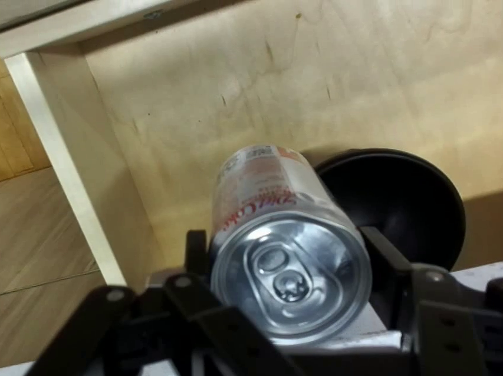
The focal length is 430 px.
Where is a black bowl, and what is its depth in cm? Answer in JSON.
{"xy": [394, 193], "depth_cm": 28.3}
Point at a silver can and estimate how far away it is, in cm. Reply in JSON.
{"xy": [292, 274], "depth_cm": 14.7}
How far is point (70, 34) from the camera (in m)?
0.213
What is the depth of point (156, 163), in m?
0.333
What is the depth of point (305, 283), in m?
0.147
